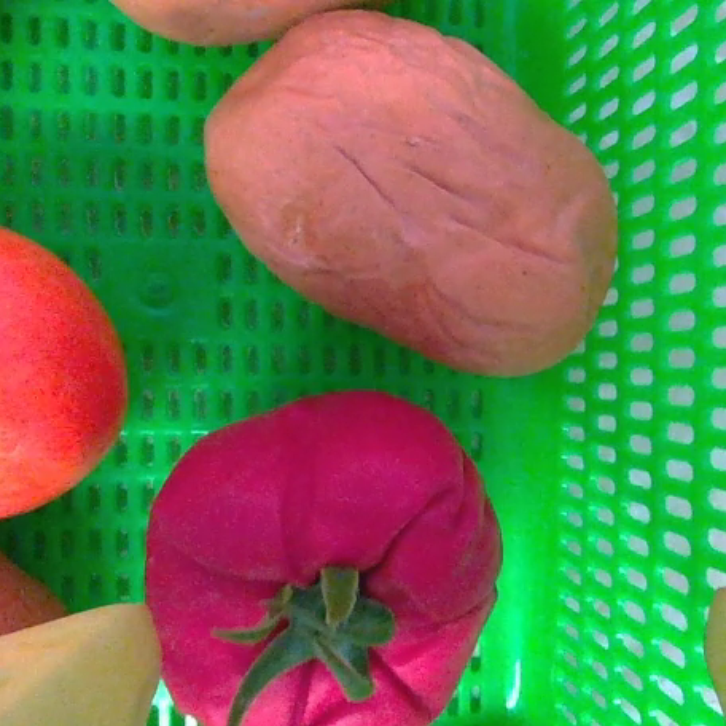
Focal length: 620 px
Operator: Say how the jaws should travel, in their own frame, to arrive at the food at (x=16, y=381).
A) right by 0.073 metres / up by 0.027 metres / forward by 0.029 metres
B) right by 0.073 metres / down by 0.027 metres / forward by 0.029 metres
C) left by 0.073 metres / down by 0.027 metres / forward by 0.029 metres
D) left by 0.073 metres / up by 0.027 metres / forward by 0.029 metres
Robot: D)
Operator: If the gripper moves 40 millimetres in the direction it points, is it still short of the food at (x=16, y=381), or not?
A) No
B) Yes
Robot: A)
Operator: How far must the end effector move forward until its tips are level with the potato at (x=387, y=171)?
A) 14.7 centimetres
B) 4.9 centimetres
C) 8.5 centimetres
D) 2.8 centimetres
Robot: B)
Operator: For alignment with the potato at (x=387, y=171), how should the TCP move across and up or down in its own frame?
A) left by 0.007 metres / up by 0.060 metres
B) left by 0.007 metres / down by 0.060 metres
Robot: A)
